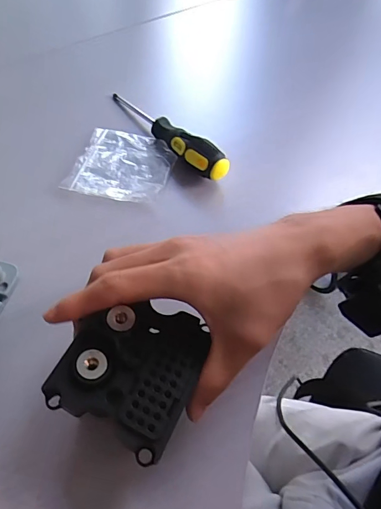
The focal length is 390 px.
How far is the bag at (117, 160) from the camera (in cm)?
42.3
